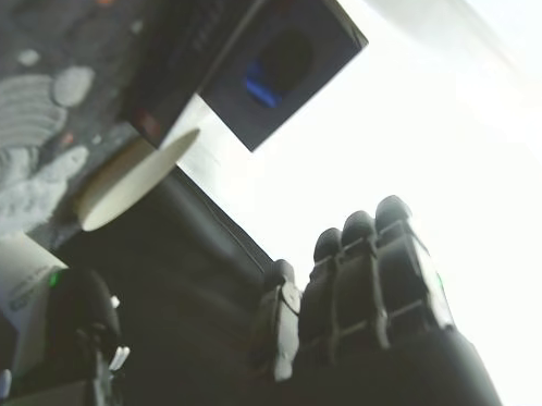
For the log: distance between the surface at 312,42 and the surface at 247,105, in cm? Digits only.
=> 5.8
what depth is the surface at 191,47 at
Answer in cm. Digits only.
=> 19.4
40 cm — is the surface at 176,64 closer than that to the camera? Write 1 for yes and 0 for no.
=> 1
Camera-to-surface at 312,42 range, in cm? Digits only.
=> 19.0
Find the distance between the surface at 181,84 and the surface at 176,64. Answer in cm. Digits only.
=> 1.3
From where this photo was taken, how far away is the surface at 179,91, in cm? Digits only.
=> 22.1
How far does the camera sit from the surface at 247,105, in cm? Digits only.
=> 22.4
How far off is the surface at 181,84 from whoever took this picture, in cm? Digits only.
=> 21.5
